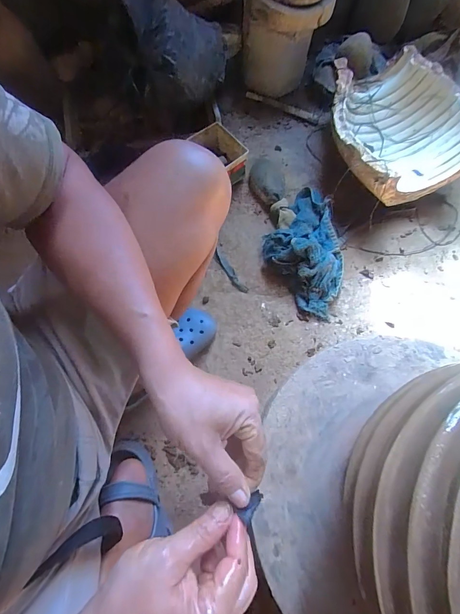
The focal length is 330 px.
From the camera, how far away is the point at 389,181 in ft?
2.27

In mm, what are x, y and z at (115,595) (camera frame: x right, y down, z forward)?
(-83, 206, 244)

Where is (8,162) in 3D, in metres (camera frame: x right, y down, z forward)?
(-0.162, -0.107, 0.235)

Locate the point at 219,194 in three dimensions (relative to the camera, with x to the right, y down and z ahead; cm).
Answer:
(-1.3, -13.6, 38.9)

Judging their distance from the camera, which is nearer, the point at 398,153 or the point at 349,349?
the point at 349,349

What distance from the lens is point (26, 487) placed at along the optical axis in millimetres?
275

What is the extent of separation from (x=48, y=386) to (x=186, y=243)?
0.21 metres

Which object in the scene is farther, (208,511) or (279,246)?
(279,246)

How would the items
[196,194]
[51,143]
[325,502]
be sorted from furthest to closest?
[325,502], [196,194], [51,143]

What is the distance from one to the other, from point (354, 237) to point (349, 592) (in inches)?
26.23

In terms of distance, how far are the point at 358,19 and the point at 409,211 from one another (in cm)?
57.1

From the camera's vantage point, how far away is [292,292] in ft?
2.54

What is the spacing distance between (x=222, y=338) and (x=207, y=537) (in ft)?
1.58

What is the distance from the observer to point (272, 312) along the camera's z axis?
761mm

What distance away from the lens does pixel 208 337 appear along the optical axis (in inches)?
27.44

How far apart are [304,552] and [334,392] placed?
0.19m

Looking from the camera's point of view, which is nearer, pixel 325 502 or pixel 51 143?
pixel 51 143

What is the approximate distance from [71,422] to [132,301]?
0.14m

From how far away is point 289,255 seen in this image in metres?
0.72

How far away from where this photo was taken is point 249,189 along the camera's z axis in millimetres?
833

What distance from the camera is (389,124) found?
84.6 cm

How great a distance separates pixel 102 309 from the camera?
1.059ft

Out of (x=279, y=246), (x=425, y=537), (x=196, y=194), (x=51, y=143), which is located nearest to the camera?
(x=425, y=537)
